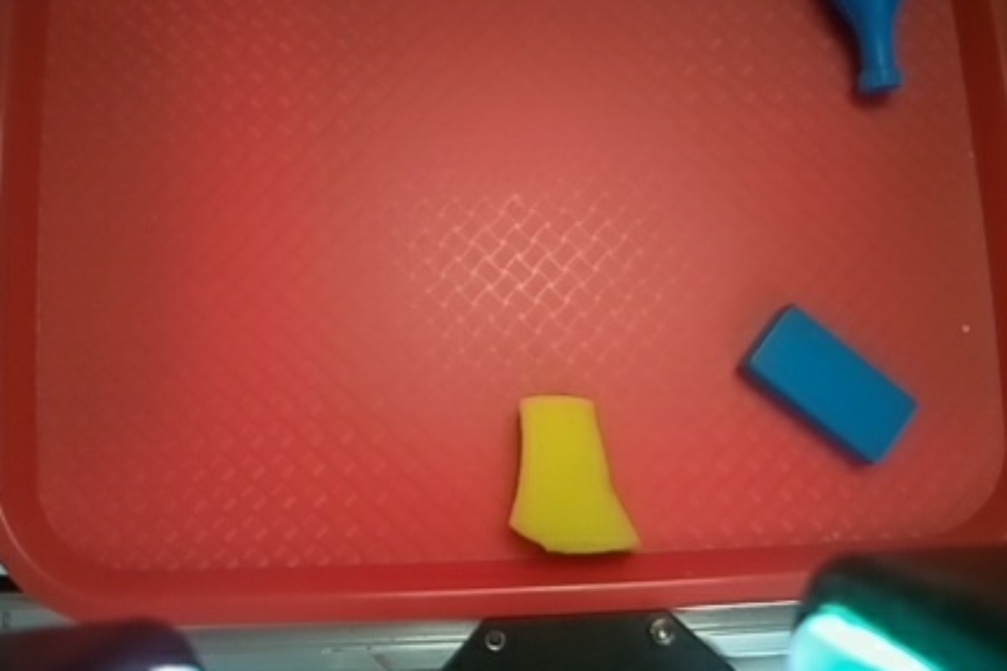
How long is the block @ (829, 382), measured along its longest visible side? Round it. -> ~7 cm
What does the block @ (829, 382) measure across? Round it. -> ~3 cm
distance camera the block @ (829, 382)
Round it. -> ~30 cm
